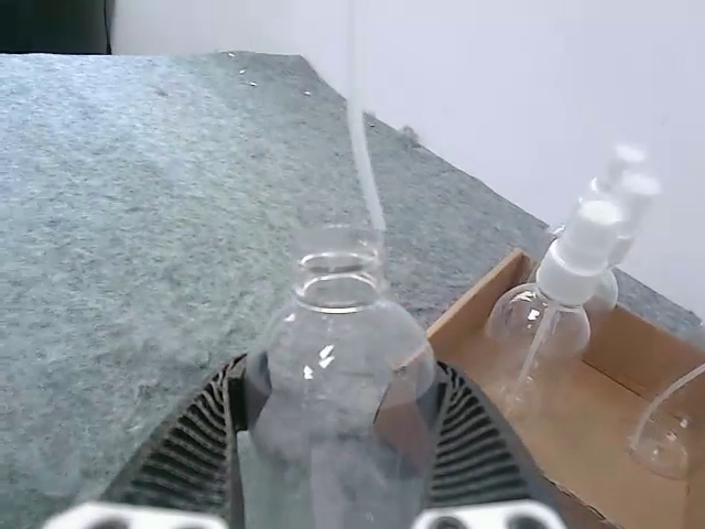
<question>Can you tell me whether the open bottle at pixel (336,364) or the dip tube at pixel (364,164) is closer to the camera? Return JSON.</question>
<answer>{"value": "open bottle"}</answer>
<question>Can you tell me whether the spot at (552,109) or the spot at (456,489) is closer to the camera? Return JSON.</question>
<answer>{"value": "spot at (456,489)"}</answer>
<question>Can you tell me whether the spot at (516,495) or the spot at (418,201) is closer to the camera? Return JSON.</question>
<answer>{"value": "spot at (516,495)"}</answer>
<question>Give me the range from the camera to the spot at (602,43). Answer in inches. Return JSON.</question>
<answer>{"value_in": 16.4}</answer>
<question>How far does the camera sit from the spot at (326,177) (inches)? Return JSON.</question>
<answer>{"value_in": 18.2}</answer>
